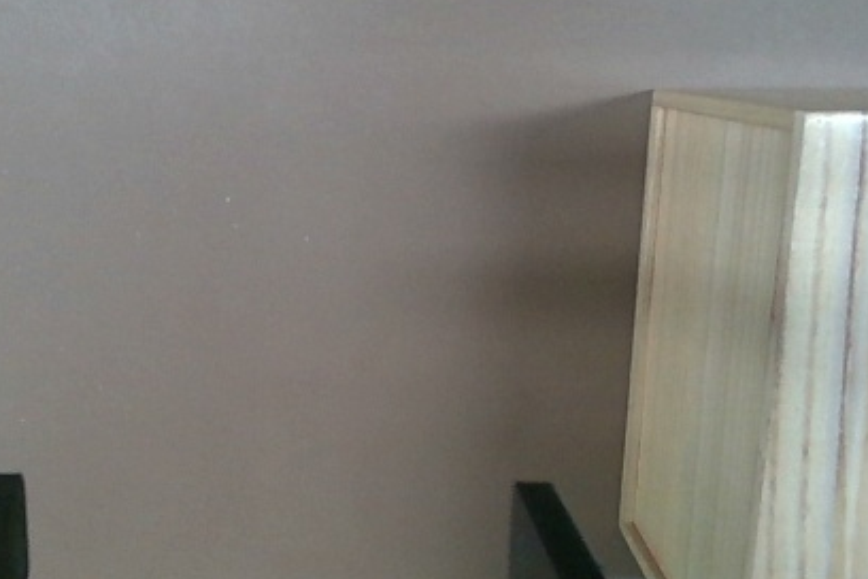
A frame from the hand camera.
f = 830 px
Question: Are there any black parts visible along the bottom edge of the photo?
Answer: Yes, there are

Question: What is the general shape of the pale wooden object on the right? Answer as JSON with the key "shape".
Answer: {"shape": "rectangular"}

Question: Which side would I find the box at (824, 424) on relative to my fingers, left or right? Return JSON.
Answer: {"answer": "right"}

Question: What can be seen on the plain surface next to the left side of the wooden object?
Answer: A soft dark shadow is on the surface next to the wooden object.

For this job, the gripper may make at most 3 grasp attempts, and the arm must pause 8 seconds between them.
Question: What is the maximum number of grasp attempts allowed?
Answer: 3 attempts

